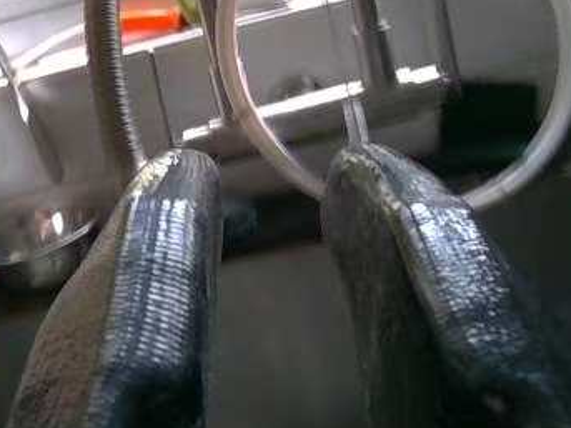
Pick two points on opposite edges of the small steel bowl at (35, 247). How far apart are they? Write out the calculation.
Actual size ≈ 5.6 cm
Endpoints: (35, 210), (35, 288)
Apparent size = 288 - 210 = 78 px
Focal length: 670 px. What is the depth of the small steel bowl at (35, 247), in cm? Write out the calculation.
Depth = focal length · actual size / apparent size = 670 · 5.6 / 78 = 48.1 cm
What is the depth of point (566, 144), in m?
0.450
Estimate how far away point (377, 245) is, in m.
0.077
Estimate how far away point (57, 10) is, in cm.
52.8
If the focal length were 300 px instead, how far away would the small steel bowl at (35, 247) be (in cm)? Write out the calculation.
Depth = focal length · actual size / apparent size = 300 · 5.6 / 78 = 21.5 cm
